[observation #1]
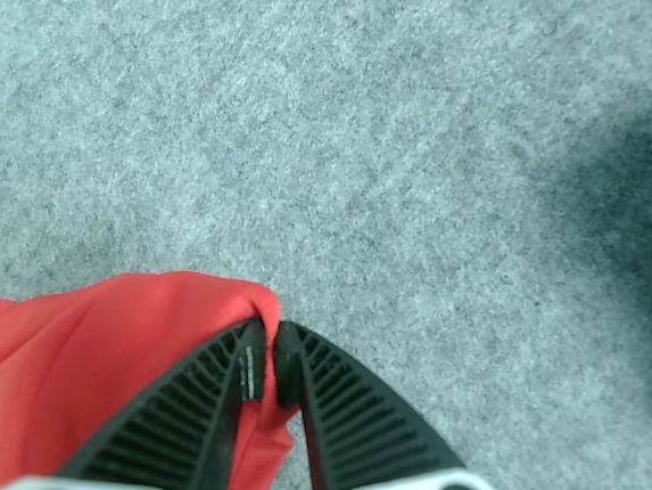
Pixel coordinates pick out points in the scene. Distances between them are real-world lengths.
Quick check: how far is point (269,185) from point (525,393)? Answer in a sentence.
The real-world distance between point (269,185) and point (525,393) is approximately 109 mm.
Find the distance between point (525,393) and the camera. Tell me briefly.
Point (525,393) has a depth from the camera of 155 mm.
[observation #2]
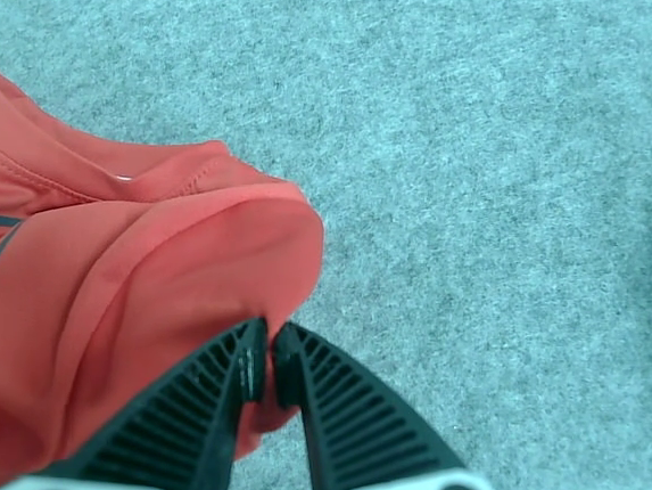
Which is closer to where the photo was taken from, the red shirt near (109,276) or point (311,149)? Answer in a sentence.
Weighing the red shirt near (109,276) against point (311,149) for camera distance, the nearer is the red shirt near (109,276).
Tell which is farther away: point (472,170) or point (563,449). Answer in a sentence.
In terms of distance to the camera, between point (472,170) and point (563,449) the larger belongs to point (472,170).
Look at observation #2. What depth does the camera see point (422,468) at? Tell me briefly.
Point (422,468) appears at a camera distance of 81 mm.
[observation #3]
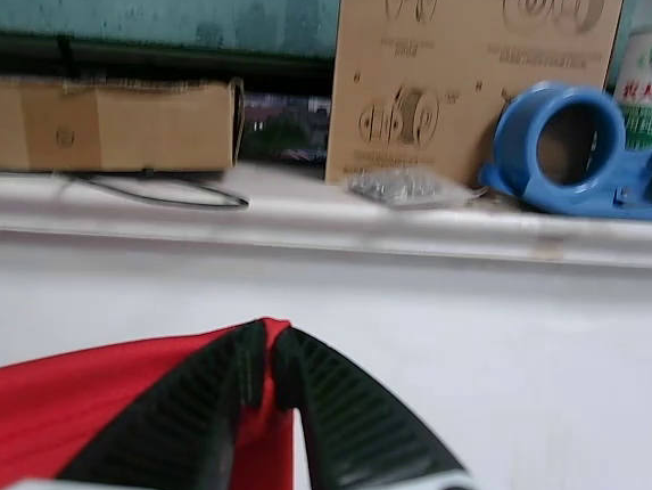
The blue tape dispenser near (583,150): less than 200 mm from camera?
no
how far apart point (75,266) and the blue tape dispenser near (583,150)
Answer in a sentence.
Between point (75,266) and the blue tape dispenser near (583,150), the distance is 357 mm.
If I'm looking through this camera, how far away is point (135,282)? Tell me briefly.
The scene depth at point (135,282) is 338 mm.
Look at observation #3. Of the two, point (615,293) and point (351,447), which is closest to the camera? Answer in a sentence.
Between point (615,293) and point (351,447), the one closer to the camera is point (351,447).
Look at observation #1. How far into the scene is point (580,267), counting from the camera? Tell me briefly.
Point (580,267) appears at a camera distance of 158 mm.
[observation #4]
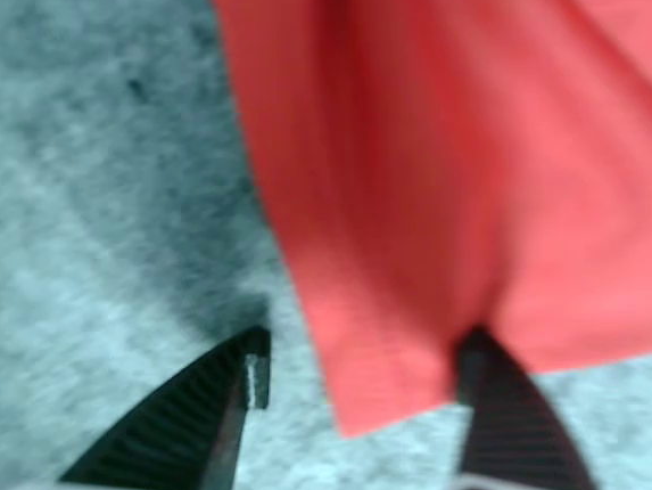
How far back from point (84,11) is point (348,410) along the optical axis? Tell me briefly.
Relative to point (84,11), point (348,410) is further back by 30 mm.
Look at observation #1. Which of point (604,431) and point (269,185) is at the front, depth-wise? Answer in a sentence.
Of the two, point (604,431) and point (269,185), the one nearest the camera is point (604,431).
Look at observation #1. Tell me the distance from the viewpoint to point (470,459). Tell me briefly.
The z-distance from the camera to point (470,459) is 155 mm.
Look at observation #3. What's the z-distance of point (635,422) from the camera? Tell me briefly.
Looking through the camera, point (635,422) is about 395 mm away.
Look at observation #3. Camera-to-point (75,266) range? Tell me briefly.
Point (75,266) sits 333 mm from the camera.
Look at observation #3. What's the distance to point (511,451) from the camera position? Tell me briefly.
Measured from the camera, point (511,451) is 392 mm away.
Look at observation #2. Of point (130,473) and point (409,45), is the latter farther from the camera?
yes
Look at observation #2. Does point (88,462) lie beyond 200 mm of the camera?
no
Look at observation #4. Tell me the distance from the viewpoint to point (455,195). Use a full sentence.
The distance from the camera to point (455,195) comes out to 104 mm.
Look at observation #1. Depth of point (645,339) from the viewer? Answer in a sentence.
The estimated depth of point (645,339) from the camera is 150 mm.
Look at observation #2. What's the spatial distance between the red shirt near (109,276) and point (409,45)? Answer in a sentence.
Measured point to point, the red shirt near (109,276) and point (409,45) are 184 mm apart.
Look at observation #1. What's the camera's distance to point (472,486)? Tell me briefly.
The camera is separated from point (472,486) by 75 mm.
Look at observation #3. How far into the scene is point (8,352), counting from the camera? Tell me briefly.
From the lens, point (8,352) is about 343 mm away.
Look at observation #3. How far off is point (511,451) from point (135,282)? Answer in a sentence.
Point (511,451) lies at a distance from point (135,282) of about 302 mm.
